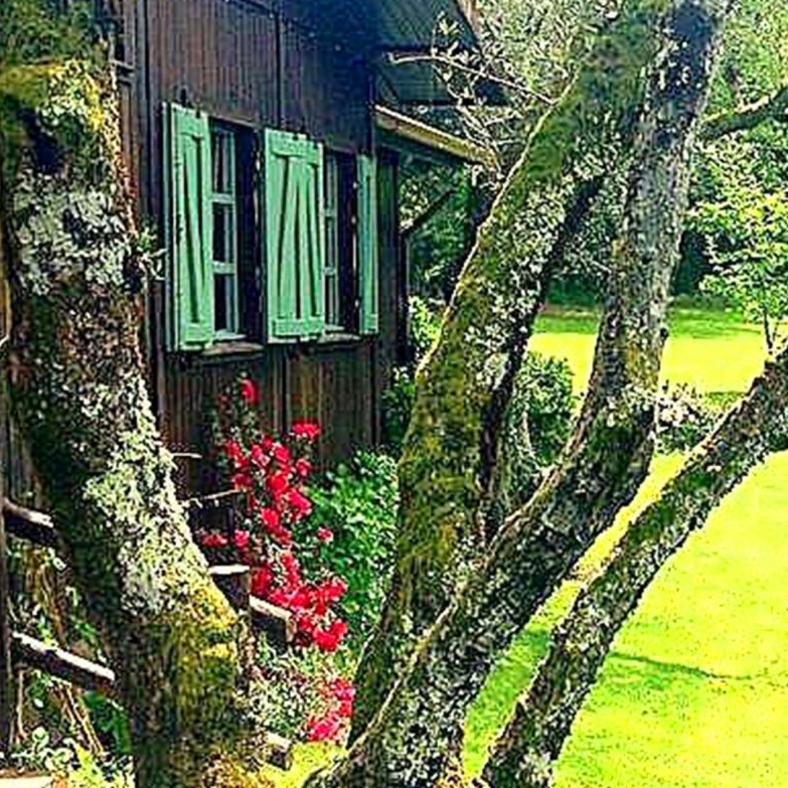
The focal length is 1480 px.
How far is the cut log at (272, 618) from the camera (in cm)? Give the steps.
Edge pixels: (248, 612), (294, 633)
Real size ≈ 21.5 cm
Size in pixels = sqrt((294 - 248)^2 + (633 - 612)^2) = 51 px
Depth = focal length * real size / size in pixels = 1480 * 21.5 / 51 = 623.9 cm
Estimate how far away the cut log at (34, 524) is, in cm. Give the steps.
Edge pixels: (3, 514), (57, 536)
Real size ≈ 20.8 cm
Size in pixels = sqrt((57 - 3)^2 + (536 - 514)^2) = 58 px
Depth = focal length * real size / size in pixels = 1480 * 20.8 / 58 = 530.8 cm
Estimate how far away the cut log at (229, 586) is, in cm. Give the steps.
Edge pixels: (239, 563), (239, 611)
Real size ≈ 16.1 cm
Size in pixels = 611 - 563 = 48 px
Depth = focal length * real size / size in pixels = 1480 * 16.1 / 48 = 496.4 cm
